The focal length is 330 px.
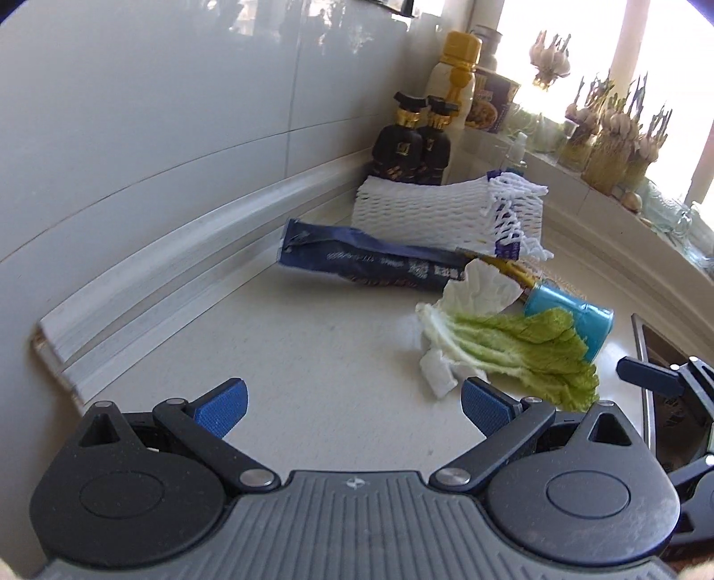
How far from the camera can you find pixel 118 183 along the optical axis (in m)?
0.130

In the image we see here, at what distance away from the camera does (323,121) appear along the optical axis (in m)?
0.266

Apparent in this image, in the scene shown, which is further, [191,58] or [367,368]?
[367,368]

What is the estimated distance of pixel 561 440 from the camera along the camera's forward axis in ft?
0.241

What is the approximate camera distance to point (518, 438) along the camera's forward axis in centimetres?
6.7

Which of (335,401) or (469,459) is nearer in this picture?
(469,459)

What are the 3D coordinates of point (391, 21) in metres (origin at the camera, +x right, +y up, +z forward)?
(0.024, 0.292, 0.246)

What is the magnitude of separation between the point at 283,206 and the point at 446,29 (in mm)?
386

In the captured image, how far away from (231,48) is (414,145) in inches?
8.89

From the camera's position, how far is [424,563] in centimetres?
3.4

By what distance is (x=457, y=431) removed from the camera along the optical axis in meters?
0.191

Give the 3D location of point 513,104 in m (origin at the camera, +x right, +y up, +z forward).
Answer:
(0.234, 0.307, 0.407)

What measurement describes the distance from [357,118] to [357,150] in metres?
0.042

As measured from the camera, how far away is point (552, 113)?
1.252 feet

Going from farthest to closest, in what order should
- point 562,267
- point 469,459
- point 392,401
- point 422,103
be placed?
point 562,267, point 422,103, point 392,401, point 469,459

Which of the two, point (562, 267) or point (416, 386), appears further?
point (562, 267)

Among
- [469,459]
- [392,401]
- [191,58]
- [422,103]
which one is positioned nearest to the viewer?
[469,459]

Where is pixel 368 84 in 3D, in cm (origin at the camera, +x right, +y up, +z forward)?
(0.0, 22.4, 28.6)

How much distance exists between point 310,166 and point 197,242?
0.455ft

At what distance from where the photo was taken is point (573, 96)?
0.354 meters

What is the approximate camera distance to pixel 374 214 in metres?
0.304

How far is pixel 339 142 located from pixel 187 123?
182mm

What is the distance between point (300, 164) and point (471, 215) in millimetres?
164
